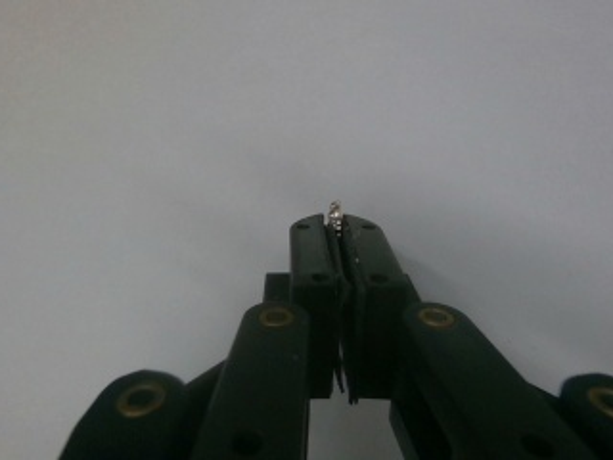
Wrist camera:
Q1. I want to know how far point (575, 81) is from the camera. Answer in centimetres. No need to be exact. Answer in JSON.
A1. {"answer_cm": 16}

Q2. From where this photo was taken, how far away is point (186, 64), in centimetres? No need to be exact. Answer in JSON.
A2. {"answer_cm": 18}

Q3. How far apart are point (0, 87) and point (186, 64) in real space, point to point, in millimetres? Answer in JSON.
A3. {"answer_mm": 88}

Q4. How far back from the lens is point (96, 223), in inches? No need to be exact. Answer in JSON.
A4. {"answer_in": 6}

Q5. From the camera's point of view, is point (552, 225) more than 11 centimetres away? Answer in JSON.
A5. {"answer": true}

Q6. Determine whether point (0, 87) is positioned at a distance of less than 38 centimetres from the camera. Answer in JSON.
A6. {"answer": true}

